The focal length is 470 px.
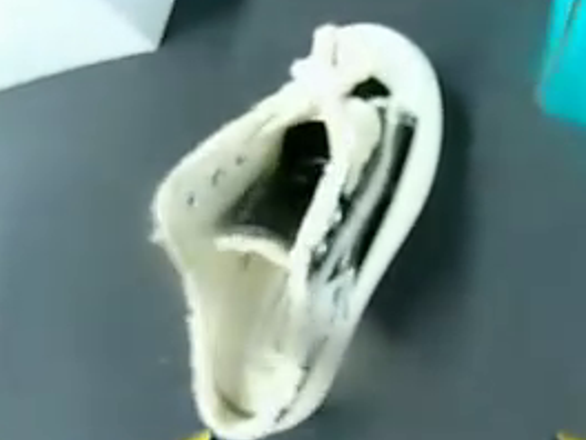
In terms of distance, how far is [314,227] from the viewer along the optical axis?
0.201 meters

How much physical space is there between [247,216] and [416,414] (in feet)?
0.510

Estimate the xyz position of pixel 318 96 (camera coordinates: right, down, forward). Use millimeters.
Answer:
(12, -64, 238)

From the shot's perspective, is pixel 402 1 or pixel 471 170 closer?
pixel 471 170

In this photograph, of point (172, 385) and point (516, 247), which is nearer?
point (516, 247)

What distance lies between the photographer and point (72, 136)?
407 millimetres

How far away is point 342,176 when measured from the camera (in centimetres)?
21.5

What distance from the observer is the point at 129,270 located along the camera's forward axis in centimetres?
35.0

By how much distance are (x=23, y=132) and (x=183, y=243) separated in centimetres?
32.4

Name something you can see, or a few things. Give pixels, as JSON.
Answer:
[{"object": "shoe", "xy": [300, 230]}]

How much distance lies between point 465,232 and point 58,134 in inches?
14.81

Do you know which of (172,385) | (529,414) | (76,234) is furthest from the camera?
(76,234)

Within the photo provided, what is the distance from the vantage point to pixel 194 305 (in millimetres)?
257

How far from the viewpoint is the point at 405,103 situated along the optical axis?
0.835 feet

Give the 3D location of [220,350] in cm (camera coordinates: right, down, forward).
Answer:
(-4.4, 7.4, 26.5)

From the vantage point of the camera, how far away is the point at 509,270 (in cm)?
26.2

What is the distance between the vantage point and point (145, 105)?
38.3cm

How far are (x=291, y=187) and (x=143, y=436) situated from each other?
216 mm
